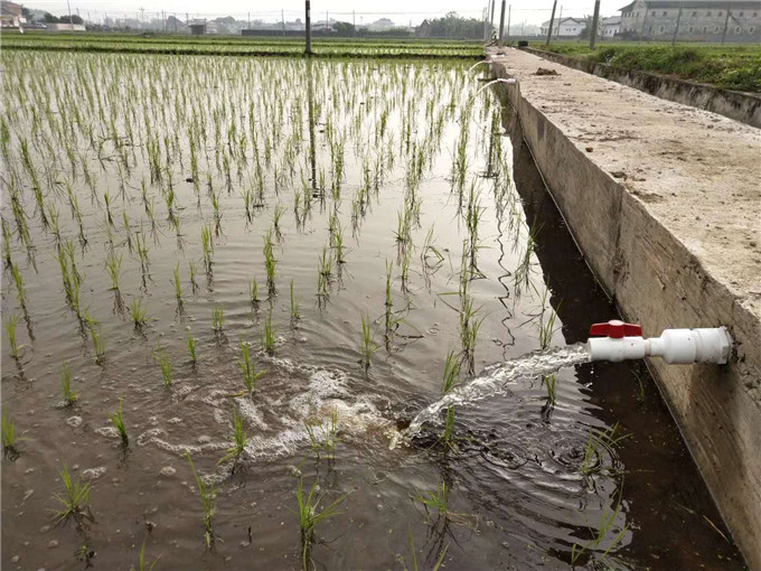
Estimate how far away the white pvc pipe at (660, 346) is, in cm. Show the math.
Endpoints: (587, 345), (731, 345)
True size ≈ 38.6 cm
Apparent size = 731 - 587 = 144 px
Focal length ≈ 550 px
Depth = focal length · true size / apparent size = 550 · 38.6 / 144 = 147.4 cm
